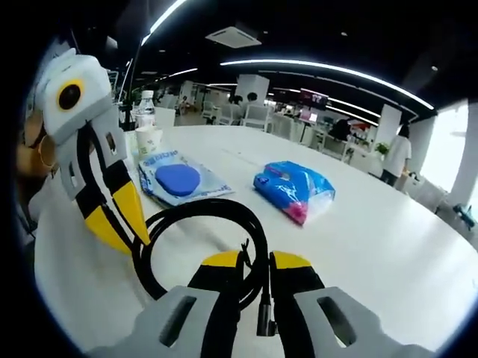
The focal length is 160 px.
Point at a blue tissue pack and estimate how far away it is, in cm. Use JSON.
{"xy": [296, 189], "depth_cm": 26.6}
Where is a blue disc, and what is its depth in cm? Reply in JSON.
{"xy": [180, 179], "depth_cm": 26.4}
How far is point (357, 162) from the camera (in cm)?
236.7
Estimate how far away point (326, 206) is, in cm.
27.6
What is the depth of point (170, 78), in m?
4.068
